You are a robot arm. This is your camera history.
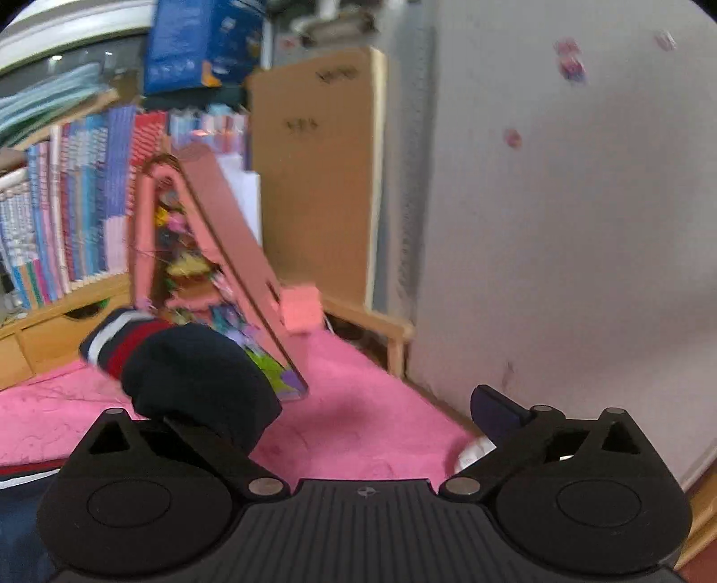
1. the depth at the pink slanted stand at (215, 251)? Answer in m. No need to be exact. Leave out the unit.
0.23
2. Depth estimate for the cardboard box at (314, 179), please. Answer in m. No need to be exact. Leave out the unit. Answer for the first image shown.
0.30
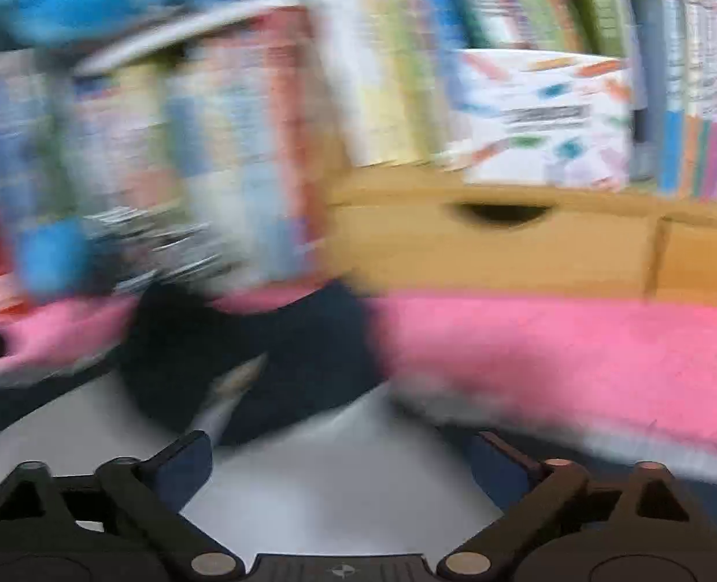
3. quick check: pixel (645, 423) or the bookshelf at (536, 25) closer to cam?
pixel (645, 423)
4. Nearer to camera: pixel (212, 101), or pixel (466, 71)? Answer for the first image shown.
pixel (466, 71)
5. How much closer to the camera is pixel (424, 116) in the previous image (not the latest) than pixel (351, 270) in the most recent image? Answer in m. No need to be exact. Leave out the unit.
0.09
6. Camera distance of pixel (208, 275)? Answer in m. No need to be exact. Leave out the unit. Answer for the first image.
0.25
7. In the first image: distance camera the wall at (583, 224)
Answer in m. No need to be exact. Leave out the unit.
0.17
